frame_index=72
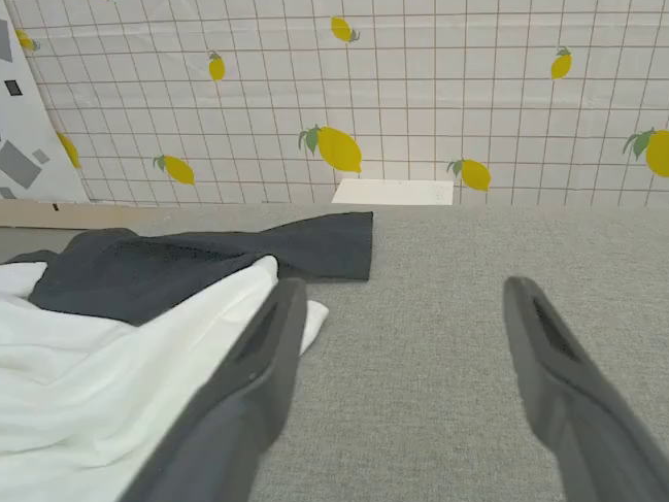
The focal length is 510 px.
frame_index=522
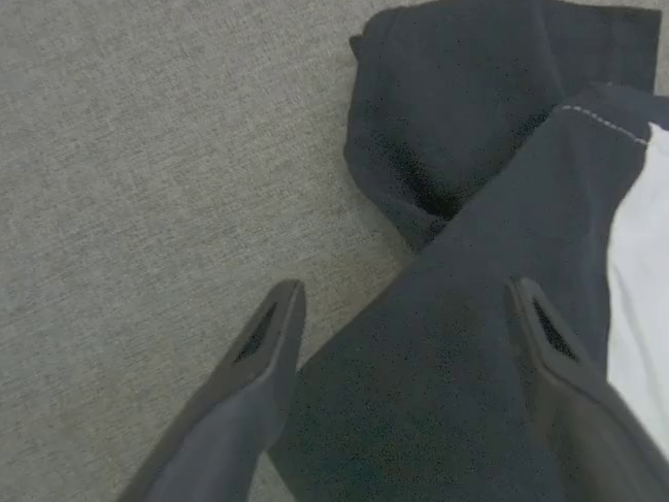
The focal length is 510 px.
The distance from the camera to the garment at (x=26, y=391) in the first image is 23.9 centimeters.
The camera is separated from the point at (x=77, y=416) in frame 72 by 23.1 centimeters.
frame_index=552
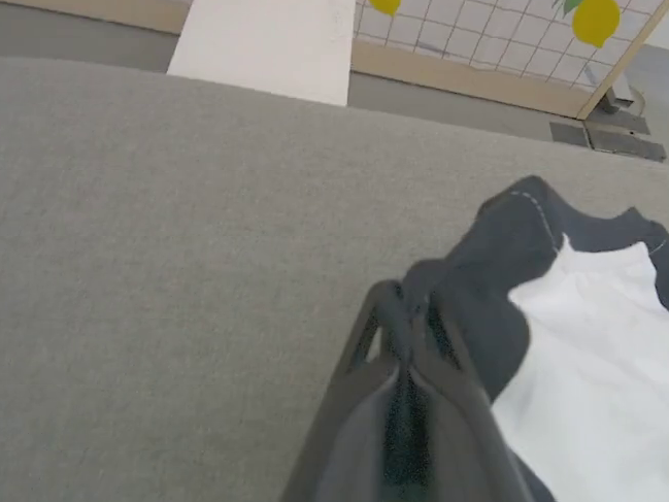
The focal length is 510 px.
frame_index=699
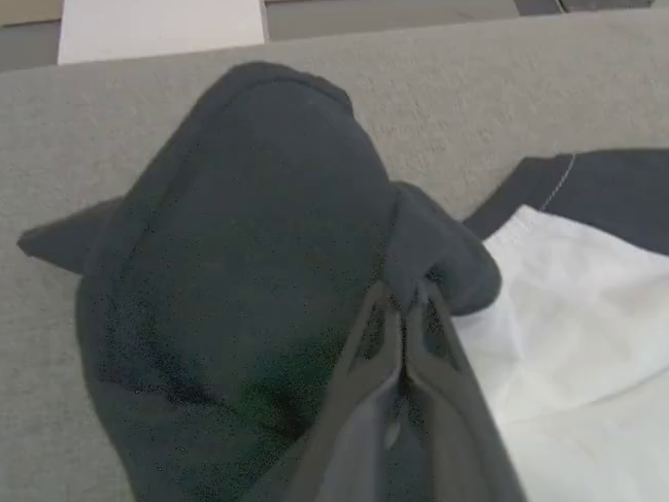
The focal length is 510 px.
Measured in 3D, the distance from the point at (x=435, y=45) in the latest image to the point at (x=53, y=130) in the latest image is 20.6 centimeters.
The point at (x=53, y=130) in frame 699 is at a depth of 26.1 centimeters.
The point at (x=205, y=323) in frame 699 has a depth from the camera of 15.0 centimeters.
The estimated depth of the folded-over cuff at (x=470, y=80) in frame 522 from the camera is 16.5 centimeters.
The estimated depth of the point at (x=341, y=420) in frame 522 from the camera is 13.6 centimeters.
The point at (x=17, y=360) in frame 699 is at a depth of 20.7 centimeters.
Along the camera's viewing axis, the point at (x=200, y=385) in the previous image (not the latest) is 23.4 centimeters out.
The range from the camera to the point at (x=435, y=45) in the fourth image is 28.6 centimeters.
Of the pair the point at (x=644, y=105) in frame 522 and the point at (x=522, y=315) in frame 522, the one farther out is the point at (x=644, y=105) in frame 522.
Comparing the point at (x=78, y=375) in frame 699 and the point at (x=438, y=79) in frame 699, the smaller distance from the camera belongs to the point at (x=78, y=375) in frame 699.
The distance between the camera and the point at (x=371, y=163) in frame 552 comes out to 32.3 centimeters.
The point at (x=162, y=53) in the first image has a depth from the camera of 92.6 centimeters.
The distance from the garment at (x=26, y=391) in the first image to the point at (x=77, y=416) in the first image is 2.9 centimeters.
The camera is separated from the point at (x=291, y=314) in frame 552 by 25.5 centimeters.
